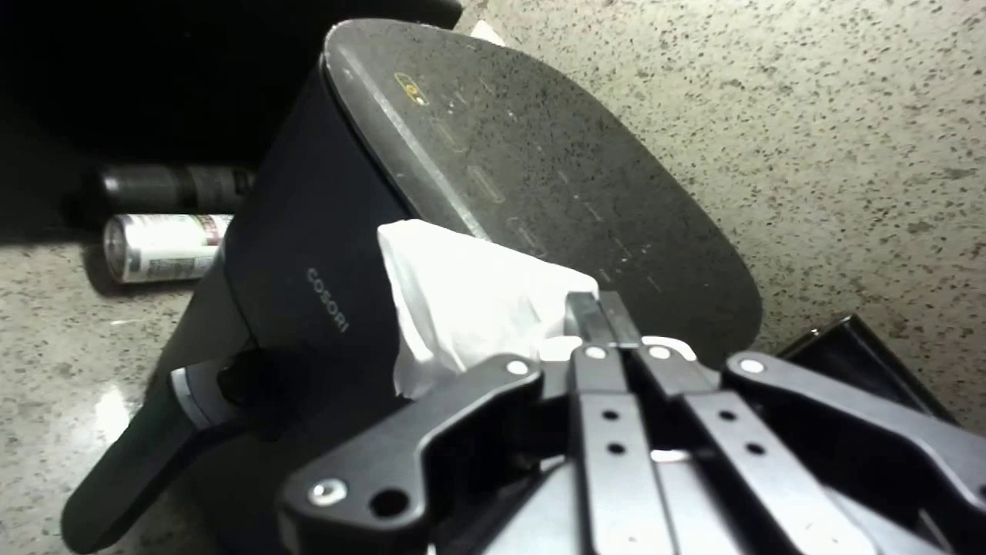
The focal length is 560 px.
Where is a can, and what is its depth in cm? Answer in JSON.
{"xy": [169, 247], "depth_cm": 43.7}
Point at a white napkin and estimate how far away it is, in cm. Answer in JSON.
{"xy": [477, 293], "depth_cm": 17.0}
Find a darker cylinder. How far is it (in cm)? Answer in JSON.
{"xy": [178, 187], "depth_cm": 47.7}
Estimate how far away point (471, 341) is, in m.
0.168
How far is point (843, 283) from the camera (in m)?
0.386
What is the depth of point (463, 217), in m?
0.235
